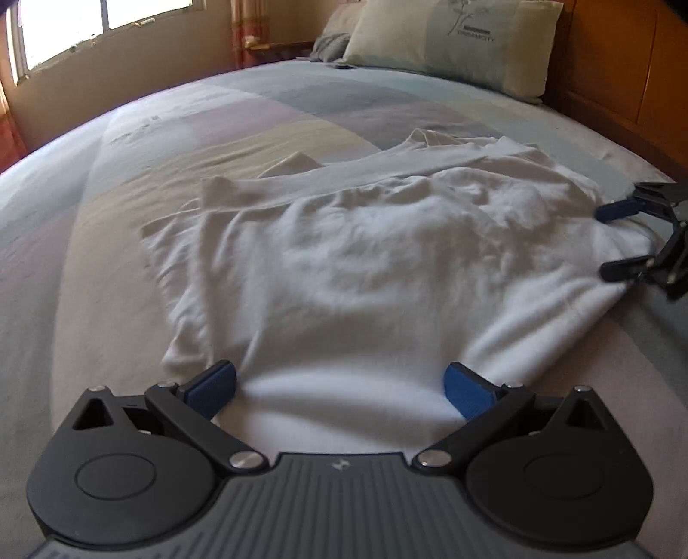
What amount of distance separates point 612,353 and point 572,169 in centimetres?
34.5

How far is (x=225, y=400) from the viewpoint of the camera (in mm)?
127

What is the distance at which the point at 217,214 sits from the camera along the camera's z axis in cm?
24.0

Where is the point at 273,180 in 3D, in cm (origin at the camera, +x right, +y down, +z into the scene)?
(-6.4, -10.5, 28.9)

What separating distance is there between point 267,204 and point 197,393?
18.8cm

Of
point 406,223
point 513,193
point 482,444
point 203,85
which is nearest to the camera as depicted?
point 482,444

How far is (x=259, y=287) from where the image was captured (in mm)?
190

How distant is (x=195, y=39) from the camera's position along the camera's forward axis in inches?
59.15

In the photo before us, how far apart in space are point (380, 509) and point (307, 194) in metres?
0.253

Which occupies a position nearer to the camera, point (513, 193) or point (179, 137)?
point (513, 193)

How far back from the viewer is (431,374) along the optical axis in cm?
15.0

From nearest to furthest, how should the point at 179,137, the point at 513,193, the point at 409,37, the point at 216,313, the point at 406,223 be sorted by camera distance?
the point at 216,313 → the point at 406,223 → the point at 513,193 → the point at 179,137 → the point at 409,37

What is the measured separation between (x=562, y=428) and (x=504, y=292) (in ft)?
0.447

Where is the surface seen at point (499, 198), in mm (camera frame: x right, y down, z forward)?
(142, -83, 255)

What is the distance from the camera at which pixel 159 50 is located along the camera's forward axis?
4.676ft

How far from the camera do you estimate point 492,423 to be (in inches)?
2.84

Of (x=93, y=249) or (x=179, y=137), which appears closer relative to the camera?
(x=93, y=249)

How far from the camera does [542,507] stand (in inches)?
1.57

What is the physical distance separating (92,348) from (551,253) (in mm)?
344

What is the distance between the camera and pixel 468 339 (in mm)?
163

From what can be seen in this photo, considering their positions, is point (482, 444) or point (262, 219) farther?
point (262, 219)

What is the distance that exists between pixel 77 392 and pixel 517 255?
0.313 metres

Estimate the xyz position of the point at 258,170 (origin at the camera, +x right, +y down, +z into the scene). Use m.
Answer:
(-0.090, -0.129, 0.322)
